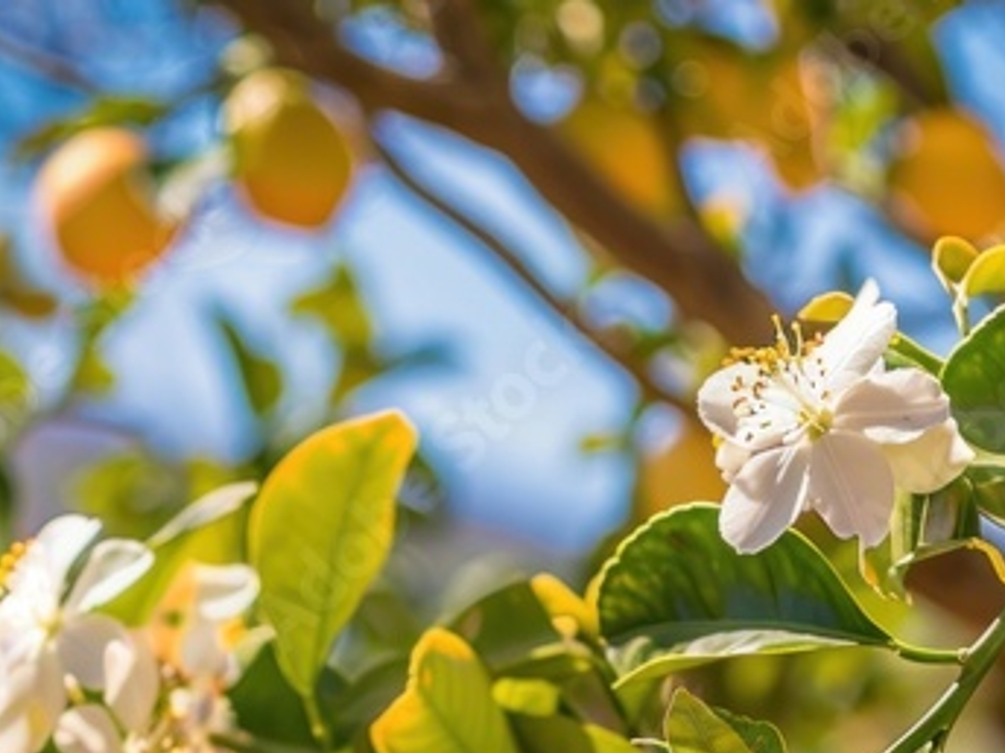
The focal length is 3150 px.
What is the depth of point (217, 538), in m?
0.92
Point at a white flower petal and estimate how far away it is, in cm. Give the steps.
Location: (892, 407)
Opposite edges: (837, 412), (948, 401)
Apparent size = √((948 − 837)² + (412 − 401)²) = 112 px
Physical size ≈ 2.5 cm
Distance = focal length × physical size / apparent size = 3150 × 2.5 / 112 = 70.3 cm
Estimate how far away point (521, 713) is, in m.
0.83
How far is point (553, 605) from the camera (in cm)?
84.8
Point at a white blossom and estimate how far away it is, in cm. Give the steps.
Location: (828, 433)
Opposite edges: (720, 468), (942, 392)
Apparent size = √((942 − 720)² + (468 − 392)²) = 235 px
Physical size ≈ 5.4 cm
Distance = focal length × physical size / apparent size = 3150 × 5.4 / 235 = 72.4 cm
